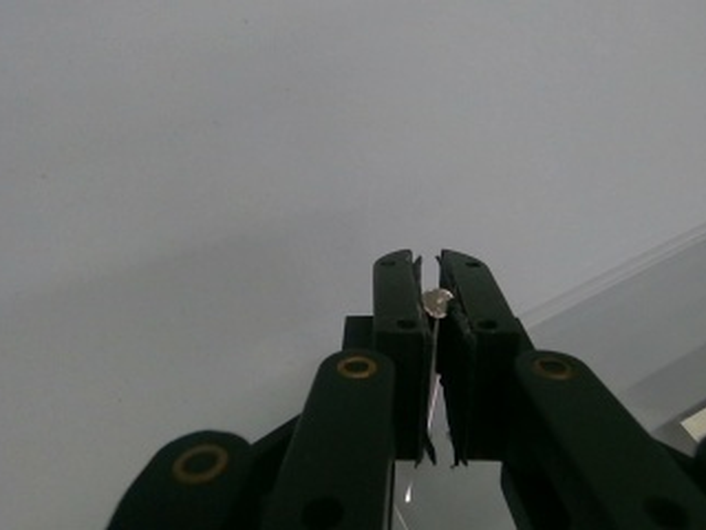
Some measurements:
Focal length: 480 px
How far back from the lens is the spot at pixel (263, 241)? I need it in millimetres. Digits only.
153
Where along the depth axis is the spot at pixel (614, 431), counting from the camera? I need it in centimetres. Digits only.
5.7
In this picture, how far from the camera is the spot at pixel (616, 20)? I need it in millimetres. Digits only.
211
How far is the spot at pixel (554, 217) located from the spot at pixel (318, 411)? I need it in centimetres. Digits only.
13.6
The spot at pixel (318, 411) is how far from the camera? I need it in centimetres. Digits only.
6.3
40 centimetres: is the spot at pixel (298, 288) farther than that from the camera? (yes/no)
no
